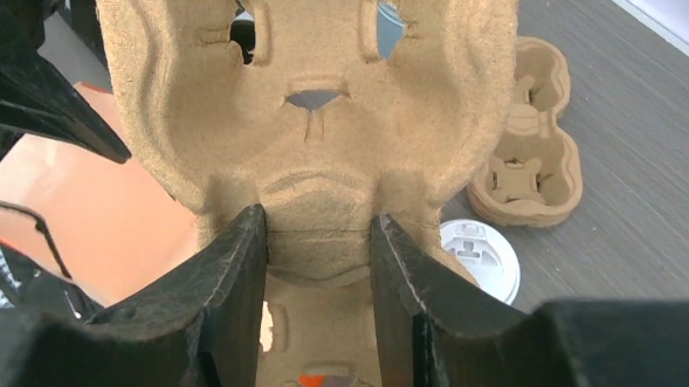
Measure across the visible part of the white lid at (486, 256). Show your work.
True size ≈ 7.8 cm
Opposite edges: (452, 220), (517, 289)
Apparent size = √((517 - 452)² + (289 - 220)²) = 95 px
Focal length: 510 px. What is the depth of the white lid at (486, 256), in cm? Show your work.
Depth = focal length × true size / apparent size = 510 × 7.8 / 95 = 41.9 cm
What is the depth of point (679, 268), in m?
0.517
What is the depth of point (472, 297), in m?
0.083
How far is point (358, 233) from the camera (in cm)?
14.3
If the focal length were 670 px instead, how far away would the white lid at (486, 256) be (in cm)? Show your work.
Depth = focal length × true size / apparent size = 670 × 7.8 / 95 = 55.0 cm
